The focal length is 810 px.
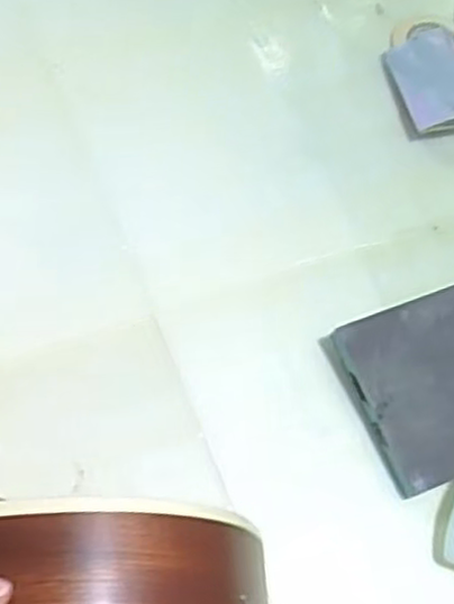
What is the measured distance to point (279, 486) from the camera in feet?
1.379

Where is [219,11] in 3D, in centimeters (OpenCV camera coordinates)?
(-0.6, -18.9, 55.9)

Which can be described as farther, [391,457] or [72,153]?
[72,153]

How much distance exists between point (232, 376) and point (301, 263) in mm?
83

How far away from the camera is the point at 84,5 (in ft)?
1.833

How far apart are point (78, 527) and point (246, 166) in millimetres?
323

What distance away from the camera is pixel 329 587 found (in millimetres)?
397

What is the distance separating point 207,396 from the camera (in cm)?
43.9

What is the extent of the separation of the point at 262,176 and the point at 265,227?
0.120 ft

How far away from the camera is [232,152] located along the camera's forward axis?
0.515 metres

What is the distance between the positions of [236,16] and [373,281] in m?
0.209

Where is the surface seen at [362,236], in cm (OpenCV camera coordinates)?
(7.9, -3.8, 49.3)

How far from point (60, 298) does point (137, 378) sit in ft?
0.222

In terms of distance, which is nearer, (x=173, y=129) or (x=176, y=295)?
(x=176, y=295)

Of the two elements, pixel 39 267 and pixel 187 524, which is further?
pixel 39 267

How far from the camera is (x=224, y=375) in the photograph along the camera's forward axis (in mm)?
444

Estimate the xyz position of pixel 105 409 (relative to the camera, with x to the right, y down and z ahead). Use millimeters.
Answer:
(-67, 59, 433)

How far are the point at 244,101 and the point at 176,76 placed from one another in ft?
0.156

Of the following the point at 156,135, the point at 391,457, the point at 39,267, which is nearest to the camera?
the point at 391,457

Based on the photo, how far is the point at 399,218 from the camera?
0.503m

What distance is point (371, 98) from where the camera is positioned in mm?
541

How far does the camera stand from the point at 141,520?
0.234m

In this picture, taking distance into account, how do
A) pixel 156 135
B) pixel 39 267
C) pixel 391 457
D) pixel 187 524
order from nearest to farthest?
pixel 187 524
pixel 391 457
pixel 39 267
pixel 156 135
